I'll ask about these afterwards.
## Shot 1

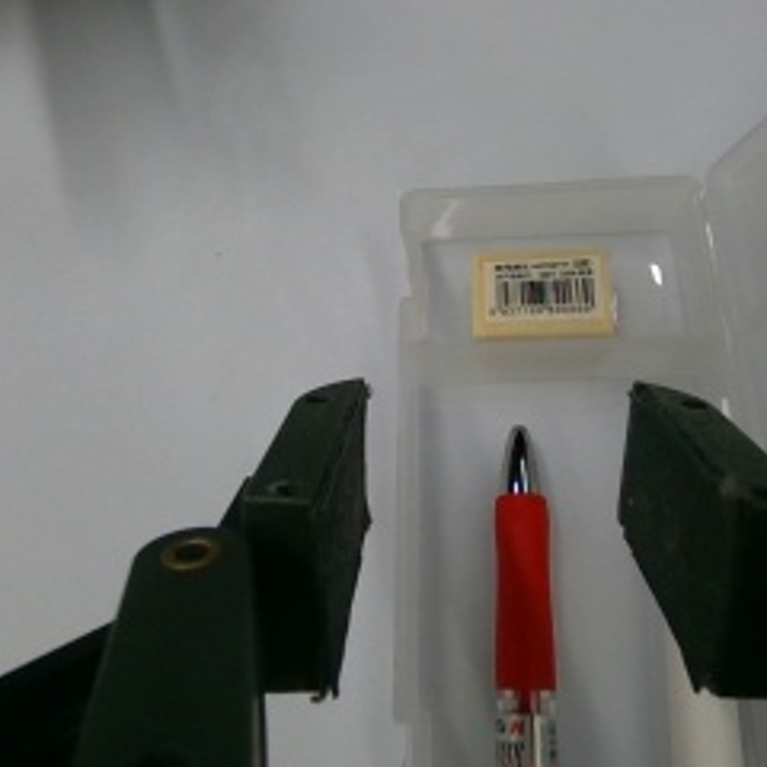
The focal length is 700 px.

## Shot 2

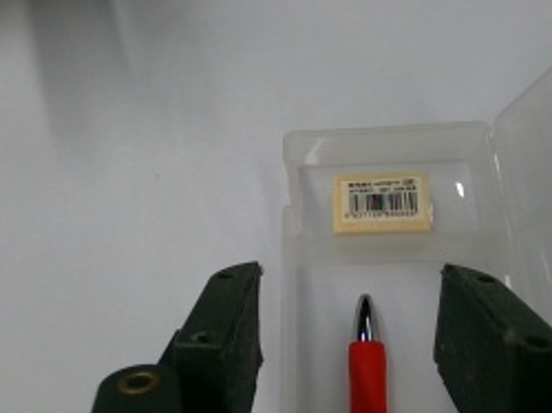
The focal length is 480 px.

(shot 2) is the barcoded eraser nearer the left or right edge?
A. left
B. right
B
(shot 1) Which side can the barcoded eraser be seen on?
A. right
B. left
A
